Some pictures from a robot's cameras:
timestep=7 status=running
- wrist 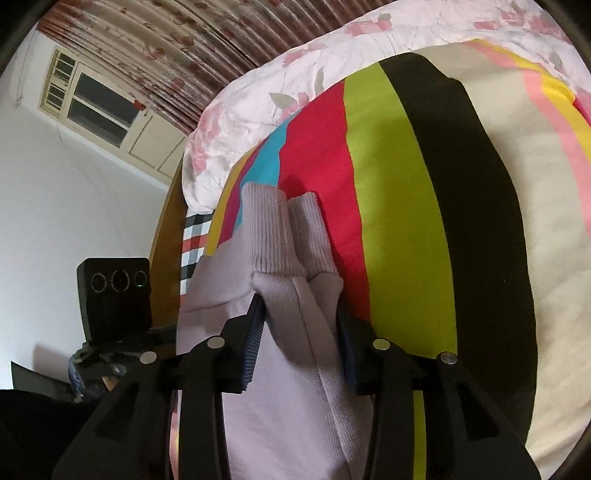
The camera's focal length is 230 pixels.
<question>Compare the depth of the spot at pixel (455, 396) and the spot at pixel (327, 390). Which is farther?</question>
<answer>spot at pixel (327, 390)</answer>
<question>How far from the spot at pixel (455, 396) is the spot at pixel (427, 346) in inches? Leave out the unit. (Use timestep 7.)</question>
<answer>1.7</answer>
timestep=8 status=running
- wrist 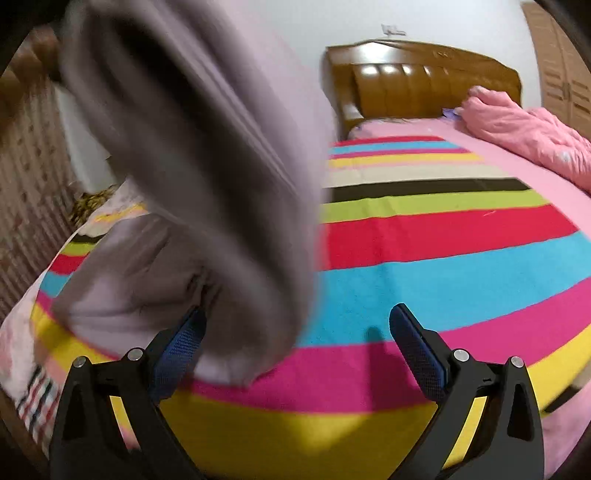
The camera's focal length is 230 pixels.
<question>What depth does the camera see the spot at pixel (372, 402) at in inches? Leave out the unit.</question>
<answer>3.4</answer>
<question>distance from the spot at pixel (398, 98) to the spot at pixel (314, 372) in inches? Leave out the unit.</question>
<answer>59.7</answer>
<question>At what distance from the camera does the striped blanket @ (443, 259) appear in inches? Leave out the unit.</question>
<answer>5.8</answer>
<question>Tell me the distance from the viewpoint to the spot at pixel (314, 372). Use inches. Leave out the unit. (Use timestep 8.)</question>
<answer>4.2</answer>
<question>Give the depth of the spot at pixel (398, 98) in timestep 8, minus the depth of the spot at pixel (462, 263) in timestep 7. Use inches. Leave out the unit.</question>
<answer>40.0</answer>
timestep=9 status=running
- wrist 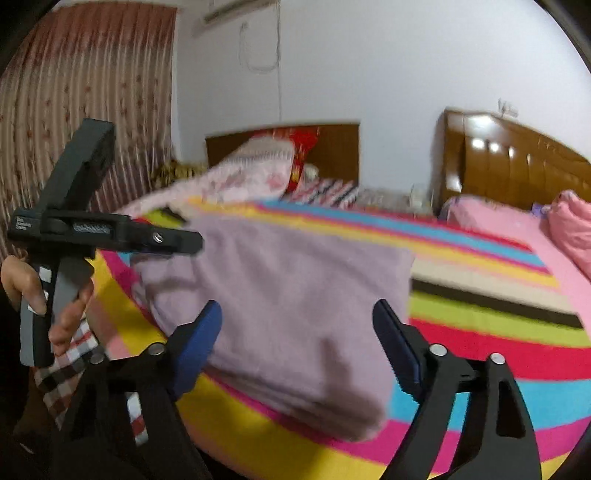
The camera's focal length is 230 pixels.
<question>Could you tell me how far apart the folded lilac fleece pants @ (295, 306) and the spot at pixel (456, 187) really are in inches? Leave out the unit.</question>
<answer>56.3</answer>
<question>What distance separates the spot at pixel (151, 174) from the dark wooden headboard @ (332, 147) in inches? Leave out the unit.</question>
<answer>69.7</answer>
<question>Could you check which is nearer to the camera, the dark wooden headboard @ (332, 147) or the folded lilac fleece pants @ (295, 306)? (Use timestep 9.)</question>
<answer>folded lilac fleece pants</answer>
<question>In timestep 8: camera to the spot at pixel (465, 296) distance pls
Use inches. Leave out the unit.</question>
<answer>4.6</answer>
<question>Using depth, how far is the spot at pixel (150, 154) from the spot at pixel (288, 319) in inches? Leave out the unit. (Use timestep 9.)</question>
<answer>95.8</answer>
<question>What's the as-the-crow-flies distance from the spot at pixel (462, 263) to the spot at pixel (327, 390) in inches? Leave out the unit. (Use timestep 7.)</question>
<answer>3.5</answer>
